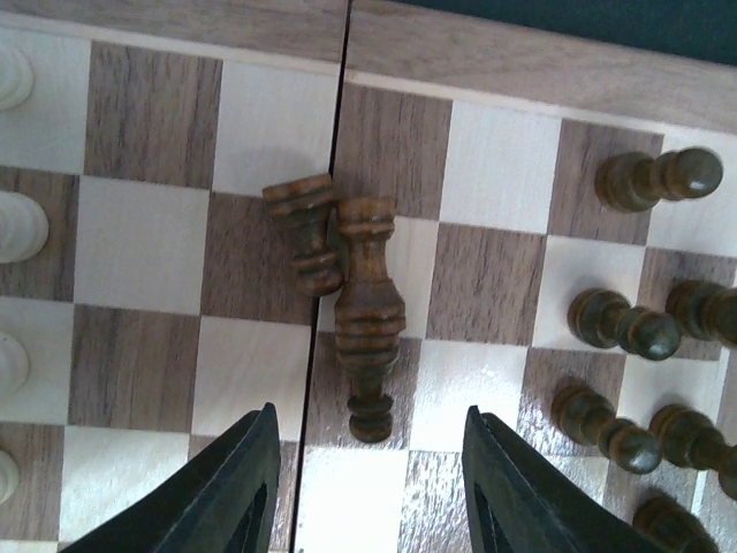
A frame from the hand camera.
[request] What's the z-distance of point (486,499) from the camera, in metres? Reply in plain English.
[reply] Roughly 0.083 meters.
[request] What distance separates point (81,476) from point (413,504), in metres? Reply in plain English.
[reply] 0.086 meters
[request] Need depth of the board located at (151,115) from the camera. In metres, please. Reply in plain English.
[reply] 0.105 meters from the camera.
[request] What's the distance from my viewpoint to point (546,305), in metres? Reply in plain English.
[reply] Depth: 0.122 meters.
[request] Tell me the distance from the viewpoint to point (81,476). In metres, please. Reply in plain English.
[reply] Roughly 0.112 meters from the viewpoint.
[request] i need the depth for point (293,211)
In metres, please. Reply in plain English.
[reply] That's 0.098 meters.
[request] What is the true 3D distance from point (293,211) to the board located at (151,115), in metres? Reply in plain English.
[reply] It comes to 0.043 meters.
